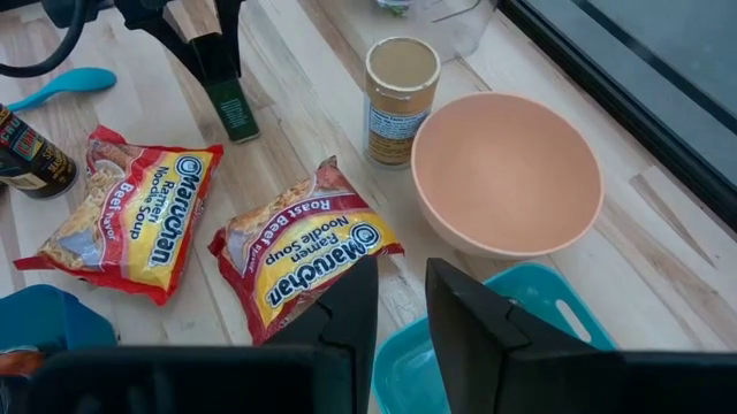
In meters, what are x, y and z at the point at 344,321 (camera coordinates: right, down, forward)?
(-0.004, 0.020, 0.067)

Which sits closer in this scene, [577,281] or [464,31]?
[577,281]

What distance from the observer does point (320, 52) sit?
0.443m

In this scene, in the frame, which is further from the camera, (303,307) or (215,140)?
(215,140)

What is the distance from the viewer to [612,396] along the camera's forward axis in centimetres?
3.7

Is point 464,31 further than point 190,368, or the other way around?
point 464,31

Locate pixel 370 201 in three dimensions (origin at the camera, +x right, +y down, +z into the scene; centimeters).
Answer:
(0.1, -0.6, 35.7)

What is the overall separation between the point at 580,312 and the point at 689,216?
200 mm

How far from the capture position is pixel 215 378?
3.4 cm

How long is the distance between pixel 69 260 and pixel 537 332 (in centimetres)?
34.2

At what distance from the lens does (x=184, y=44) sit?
12.26 inches

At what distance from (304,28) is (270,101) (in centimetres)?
12.2

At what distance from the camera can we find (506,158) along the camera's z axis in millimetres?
350

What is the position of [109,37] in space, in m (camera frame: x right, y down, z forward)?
(-0.310, -0.205, 0.444)

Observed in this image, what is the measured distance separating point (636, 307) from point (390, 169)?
0.812ft

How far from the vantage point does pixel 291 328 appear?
6.4 cm

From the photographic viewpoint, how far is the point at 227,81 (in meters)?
0.314

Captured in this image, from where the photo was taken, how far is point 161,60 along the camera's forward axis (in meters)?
0.430

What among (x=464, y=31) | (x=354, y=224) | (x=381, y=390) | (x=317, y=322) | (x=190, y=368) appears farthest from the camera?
(x=464, y=31)

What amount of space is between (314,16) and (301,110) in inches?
6.03

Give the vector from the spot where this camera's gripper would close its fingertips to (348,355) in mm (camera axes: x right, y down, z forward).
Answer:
(-14, 4, -53)

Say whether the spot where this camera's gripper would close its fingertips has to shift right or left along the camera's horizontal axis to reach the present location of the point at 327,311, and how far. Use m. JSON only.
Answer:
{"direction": "left", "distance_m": 0.018}

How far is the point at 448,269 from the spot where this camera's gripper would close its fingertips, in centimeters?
1.9

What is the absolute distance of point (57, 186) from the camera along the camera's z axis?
34.2cm

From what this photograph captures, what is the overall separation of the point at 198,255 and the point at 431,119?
0.762 ft

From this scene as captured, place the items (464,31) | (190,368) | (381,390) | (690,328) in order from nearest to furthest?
(190,368)
(381,390)
(690,328)
(464,31)

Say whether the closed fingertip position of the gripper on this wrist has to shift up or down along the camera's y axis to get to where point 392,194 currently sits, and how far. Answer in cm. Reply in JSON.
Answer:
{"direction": "up", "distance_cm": 3.1}
